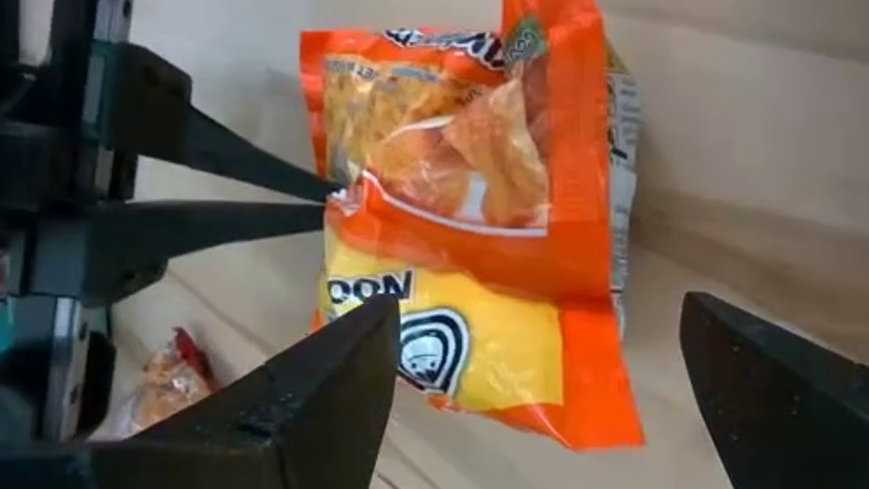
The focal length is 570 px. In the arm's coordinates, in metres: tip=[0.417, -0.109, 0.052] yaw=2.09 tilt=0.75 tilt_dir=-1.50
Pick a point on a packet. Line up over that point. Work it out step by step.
Packet: at (465, 126)
Going straight down, the gripper lands at: (590, 315)
Gap right in the image ≈ -0.028 m
Gap up in the image ≈ 0.040 m
Image right, in the arm's axes = (cos(yaw), sin(yaw)) = (cos(2.09), sin(2.09)) = (-0.496, 0.868)
Image up, in the arm's axes = (-sin(yaw), cos(yaw)) = (-0.868, -0.496)
Move = gap right × image right + gap up × image up = -0.028 × (-0.496, 0.868) + 0.040 × (-0.868, -0.496) = (-0.021, -0.044) m
New position = tip + move = (0.417, -0.109) + (-0.021, -0.044) = (0.396, -0.153) m
Length of the move = √((-0.021)² + (-0.044)²) = 0.049 m
Lined up before moving (within 0.02 m)? 0.049 ≥ 0.02, so no
